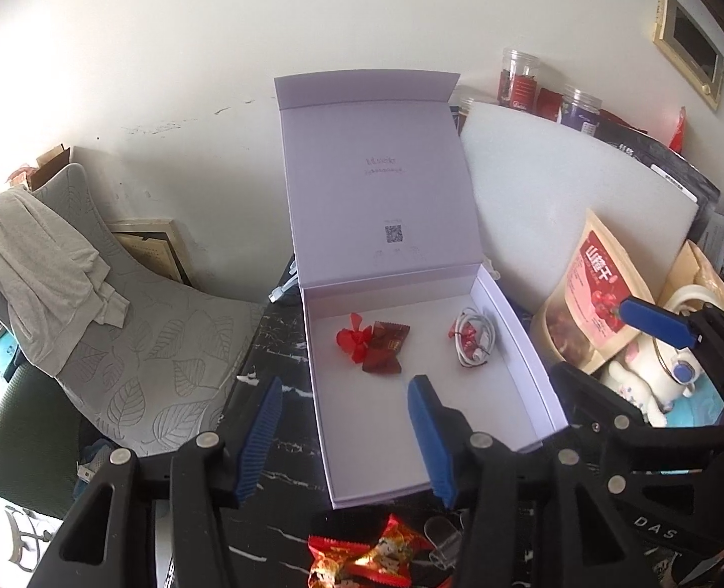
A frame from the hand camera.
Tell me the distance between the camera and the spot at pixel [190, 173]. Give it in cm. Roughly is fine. 59 cm
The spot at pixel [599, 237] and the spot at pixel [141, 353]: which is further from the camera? The spot at pixel [141, 353]
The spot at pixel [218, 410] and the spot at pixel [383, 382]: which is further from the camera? The spot at pixel [218, 410]
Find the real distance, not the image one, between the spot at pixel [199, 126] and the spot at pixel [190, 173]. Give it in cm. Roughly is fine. 13 cm
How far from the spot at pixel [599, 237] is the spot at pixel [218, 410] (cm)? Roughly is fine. 70 cm
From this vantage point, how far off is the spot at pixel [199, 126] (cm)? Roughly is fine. 51 cm
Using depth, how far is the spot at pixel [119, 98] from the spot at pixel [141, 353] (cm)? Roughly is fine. 64 cm
